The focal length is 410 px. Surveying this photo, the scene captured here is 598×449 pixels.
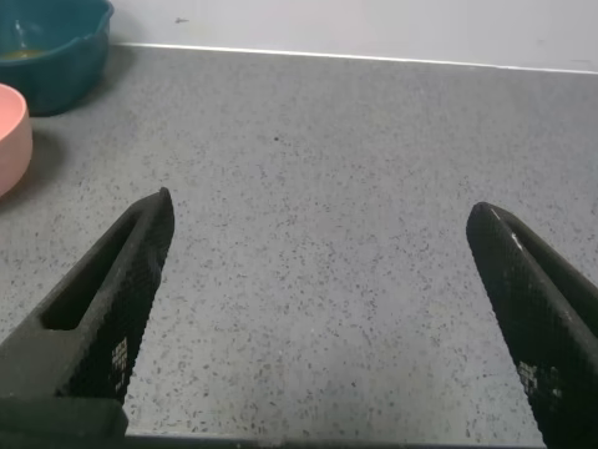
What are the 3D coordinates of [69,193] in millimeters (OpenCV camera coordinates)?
(-218, -29, 375)

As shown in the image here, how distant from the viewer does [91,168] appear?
1.322 ft

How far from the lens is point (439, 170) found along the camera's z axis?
44.1 centimetres

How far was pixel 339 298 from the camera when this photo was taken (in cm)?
31.3

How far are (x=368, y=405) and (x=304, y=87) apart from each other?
0.428 meters

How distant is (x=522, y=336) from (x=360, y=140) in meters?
0.398

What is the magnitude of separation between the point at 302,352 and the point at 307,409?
39 millimetres

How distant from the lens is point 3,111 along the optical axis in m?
0.368

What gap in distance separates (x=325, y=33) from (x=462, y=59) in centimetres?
21.5

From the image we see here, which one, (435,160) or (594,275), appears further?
(435,160)

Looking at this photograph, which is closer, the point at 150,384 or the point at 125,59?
the point at 150,384

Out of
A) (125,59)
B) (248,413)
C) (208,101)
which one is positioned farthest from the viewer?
(125,59)

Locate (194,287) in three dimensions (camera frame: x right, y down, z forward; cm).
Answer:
(-8.1, 4.9, 31.0)

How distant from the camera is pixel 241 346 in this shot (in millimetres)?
278

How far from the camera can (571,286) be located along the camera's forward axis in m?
0.089

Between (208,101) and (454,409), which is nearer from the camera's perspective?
(454,409)

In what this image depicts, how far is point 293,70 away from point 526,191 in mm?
352

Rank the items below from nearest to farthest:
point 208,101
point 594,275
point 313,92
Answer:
point 594,275, point 208,101, point 313,92

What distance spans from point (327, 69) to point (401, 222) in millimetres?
324

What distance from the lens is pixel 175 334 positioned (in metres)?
0.280

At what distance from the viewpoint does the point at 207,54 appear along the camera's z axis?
0.619 metres

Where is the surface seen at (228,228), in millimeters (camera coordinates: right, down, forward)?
(-63, 4, 358)

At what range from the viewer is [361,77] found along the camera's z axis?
0.589 metres
